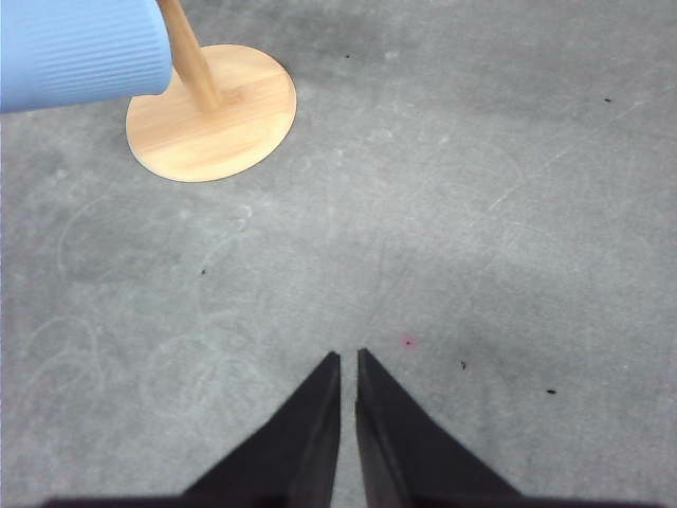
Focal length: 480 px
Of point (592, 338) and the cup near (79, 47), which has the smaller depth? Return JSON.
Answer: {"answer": "cup near (79, 47)"}
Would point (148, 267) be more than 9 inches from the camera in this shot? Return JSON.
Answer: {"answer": true}
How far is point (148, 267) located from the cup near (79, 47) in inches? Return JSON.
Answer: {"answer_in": 6.5}
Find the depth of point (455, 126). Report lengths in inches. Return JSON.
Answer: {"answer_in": 15.4}
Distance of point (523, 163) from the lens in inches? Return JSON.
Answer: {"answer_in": 14.5}
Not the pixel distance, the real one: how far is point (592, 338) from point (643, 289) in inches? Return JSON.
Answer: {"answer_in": 2.0}
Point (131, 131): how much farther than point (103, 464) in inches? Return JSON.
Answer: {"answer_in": 4.5}
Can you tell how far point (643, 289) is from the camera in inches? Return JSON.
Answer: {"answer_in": 12.3}
